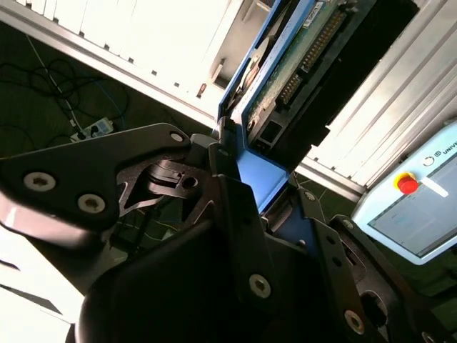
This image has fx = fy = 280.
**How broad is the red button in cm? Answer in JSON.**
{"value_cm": 2.9}

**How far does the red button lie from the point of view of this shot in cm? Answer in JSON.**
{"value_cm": 47.5}

